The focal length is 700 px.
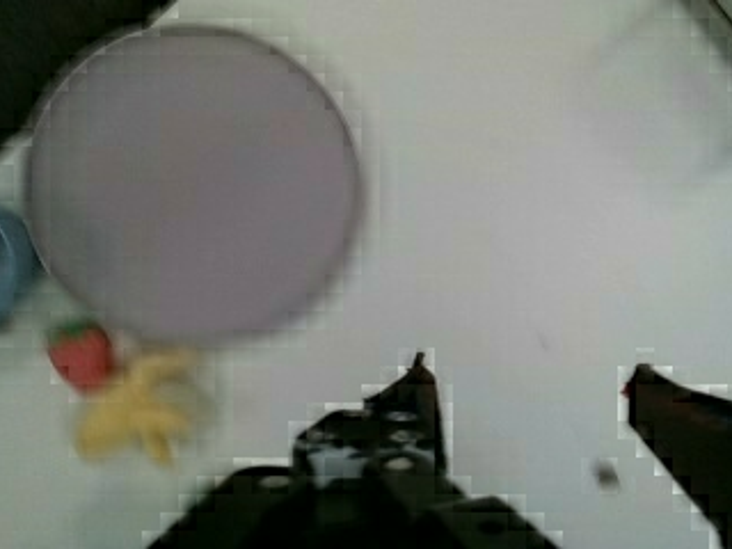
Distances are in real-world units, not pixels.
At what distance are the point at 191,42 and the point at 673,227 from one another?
390mm

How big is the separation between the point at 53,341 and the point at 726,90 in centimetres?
55.0

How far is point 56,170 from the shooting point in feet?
1.715

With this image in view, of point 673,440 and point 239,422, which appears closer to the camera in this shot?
point 673,440

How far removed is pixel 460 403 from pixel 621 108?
263 millimetres

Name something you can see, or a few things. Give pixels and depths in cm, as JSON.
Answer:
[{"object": "lilac plate", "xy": [188, 181], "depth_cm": 52.3}, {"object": "banana", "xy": [138, 406], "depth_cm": 53.7}]

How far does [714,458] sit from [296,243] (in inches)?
16.42

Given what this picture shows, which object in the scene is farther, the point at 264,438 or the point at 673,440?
the point at 264,438

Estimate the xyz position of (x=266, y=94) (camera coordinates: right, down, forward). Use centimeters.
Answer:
(-7.3, -13.3, 52.4)

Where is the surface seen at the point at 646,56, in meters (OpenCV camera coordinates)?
(0.220, -0.172, 0.545)

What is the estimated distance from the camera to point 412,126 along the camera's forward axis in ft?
1.811

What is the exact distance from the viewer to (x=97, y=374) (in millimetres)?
532

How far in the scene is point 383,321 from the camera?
54.7 cm

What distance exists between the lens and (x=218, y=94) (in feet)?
1.710

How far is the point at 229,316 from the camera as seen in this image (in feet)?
1.748

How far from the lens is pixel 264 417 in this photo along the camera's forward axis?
1.796 ft

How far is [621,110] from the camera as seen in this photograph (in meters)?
0.545
